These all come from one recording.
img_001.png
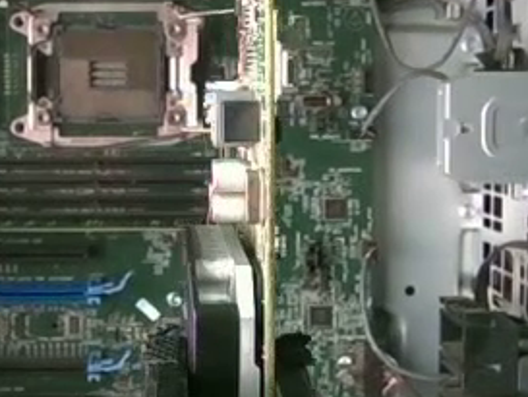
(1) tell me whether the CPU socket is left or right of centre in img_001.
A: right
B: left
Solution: B: left
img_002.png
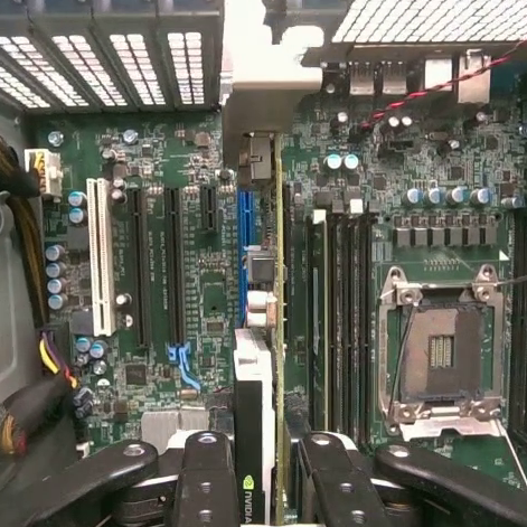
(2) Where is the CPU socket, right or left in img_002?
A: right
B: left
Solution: A: right
